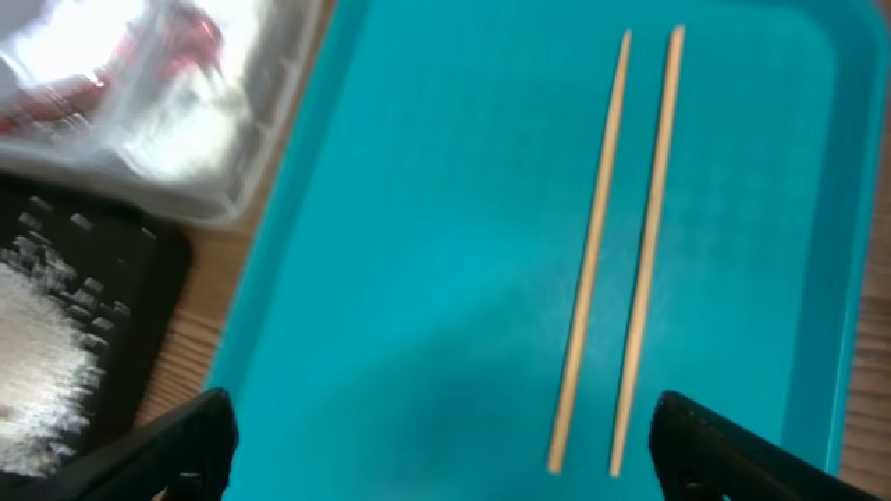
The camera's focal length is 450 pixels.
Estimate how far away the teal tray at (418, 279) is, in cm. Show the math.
Real span ≈ 31.3 cm
Edge pixels: (254, 250), (865, 250)
Apparent span = 865 - 254 = 611 px
Distance from the camera = focal length * real span / apparent span = 450 * 31.3 / 611 = 23.1 cm
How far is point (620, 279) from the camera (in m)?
0.236
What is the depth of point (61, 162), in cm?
19.7
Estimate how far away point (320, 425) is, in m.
0.248
